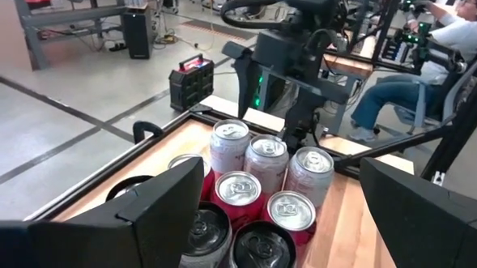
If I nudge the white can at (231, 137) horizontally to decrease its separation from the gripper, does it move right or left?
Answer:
Right
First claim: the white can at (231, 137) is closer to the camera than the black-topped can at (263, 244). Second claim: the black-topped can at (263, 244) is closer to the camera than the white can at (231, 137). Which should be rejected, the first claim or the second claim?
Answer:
The first claim
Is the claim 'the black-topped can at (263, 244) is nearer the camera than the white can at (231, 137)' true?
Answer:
Yes
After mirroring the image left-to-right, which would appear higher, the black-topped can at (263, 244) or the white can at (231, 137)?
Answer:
The white can
